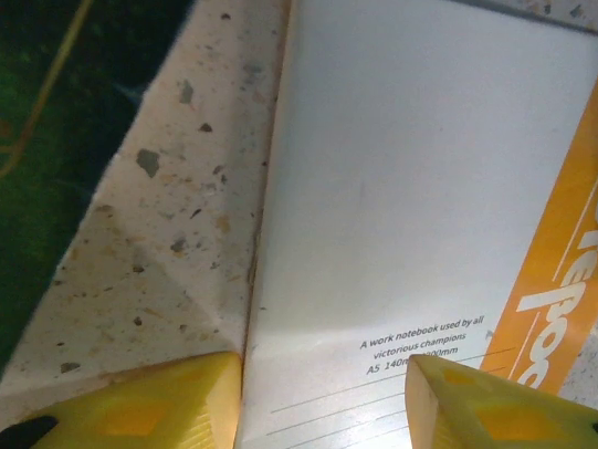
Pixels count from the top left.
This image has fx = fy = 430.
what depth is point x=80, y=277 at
Somewhere near 7.0 cm.
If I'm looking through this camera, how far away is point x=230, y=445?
That's 8.8 cm.
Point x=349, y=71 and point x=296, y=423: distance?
Around 8.4 cm.
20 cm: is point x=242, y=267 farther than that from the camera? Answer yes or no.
no
